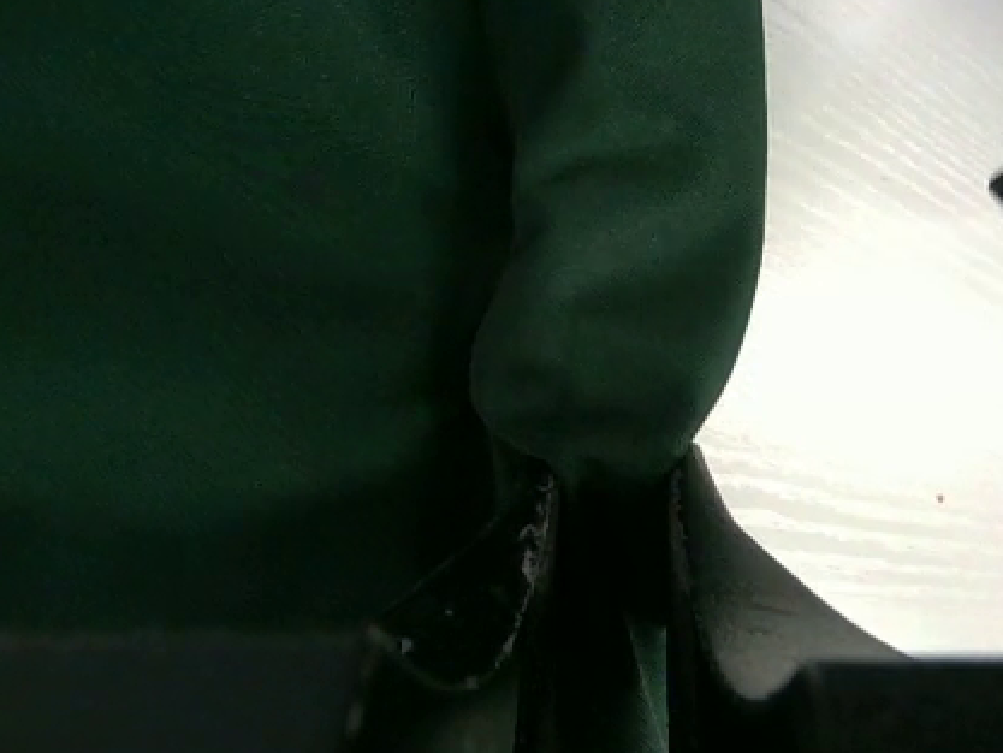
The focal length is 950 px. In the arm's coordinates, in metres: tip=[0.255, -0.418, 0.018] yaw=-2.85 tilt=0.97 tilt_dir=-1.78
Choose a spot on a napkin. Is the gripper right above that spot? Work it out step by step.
Napkin: pixel (200, 200)
Where the gripper would land: (567, 453)
Gap right in the image ~ -0.057 m
Gap up in the image ~ 0.040 m
Image right, in the arm's axes = (cos(yaw), sin(yaw)) = (cos(-2.85), sin(-2.85)) = (-0.958, -0.287)
Image up, in the arm's axes = (-sin(yaw), cos(yaw)) = (0.287, -0.958)
Move = gap right * image right + gap up * image up = -0.057 * (-0.958, -0.287) + 0.040 * (0.287, -0.958) = (0.066, -0.022) m
Goal = tip + move = (0.255, -0.418) + (0.066, -0.022) = (0.321, -0.440) m
Length of the move = sqrt(0.066**2 + (-0.022)**2) = 0.070 m
Lined up (within 0.02 m)? 0.070 >= 0.02, so no
